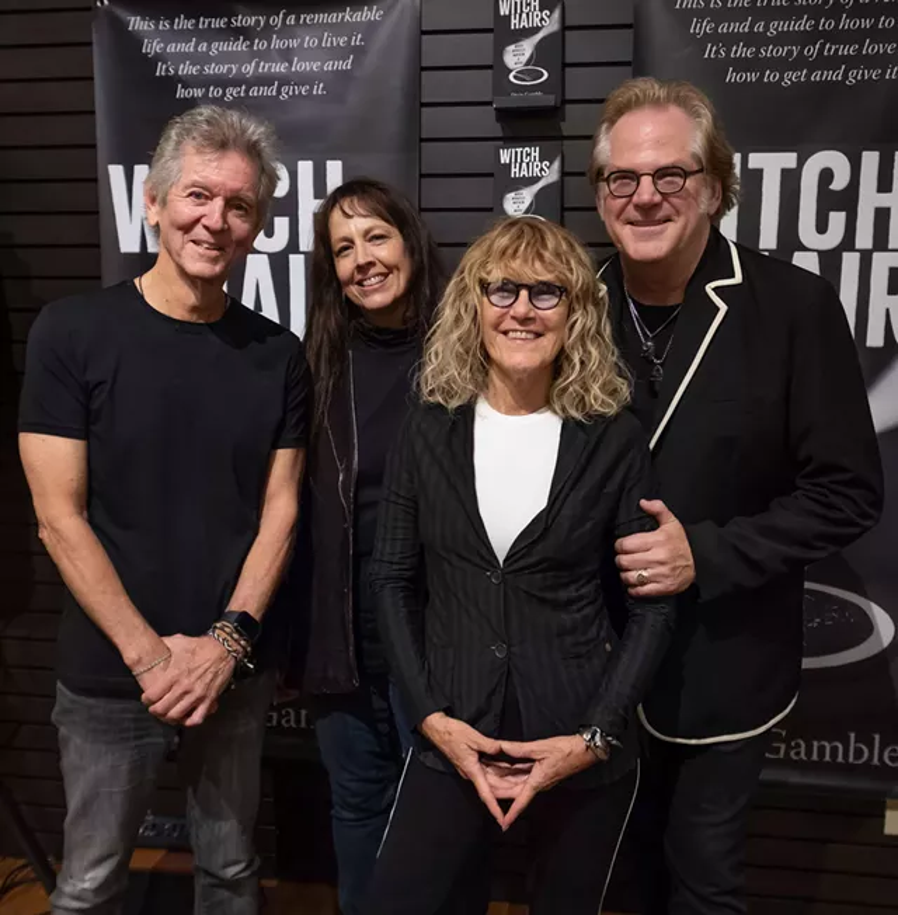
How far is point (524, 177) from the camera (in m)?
2.332
